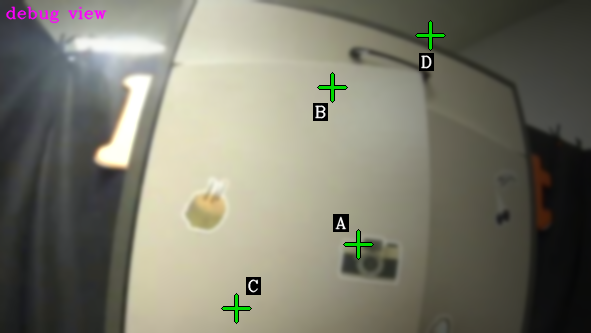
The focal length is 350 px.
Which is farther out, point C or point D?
point D
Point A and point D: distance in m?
2.350
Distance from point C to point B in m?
0.263
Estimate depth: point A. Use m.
0.288
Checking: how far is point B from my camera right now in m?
0.354
